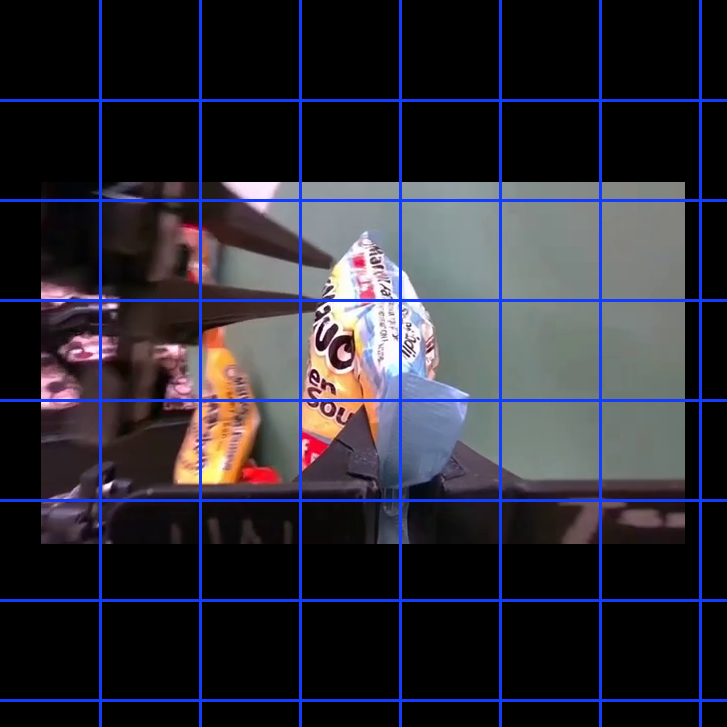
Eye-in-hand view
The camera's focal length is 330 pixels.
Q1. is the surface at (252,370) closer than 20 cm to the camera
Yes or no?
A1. No

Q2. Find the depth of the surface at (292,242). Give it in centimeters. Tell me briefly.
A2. Looks like 16.8 cm.

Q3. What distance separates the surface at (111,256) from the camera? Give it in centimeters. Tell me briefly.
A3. Estimated at 13.8 cm.

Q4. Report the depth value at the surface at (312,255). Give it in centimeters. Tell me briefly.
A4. Somewhere near 17.2 cm.

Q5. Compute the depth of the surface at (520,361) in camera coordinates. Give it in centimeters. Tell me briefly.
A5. Around 13.8 cm.

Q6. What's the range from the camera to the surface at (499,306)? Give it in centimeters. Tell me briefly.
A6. Depth: 14.5 cm.

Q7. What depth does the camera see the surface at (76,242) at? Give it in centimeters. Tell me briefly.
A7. 13.4 cm, roughly.

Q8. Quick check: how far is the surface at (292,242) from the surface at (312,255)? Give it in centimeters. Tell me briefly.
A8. Around 1.2 cm.

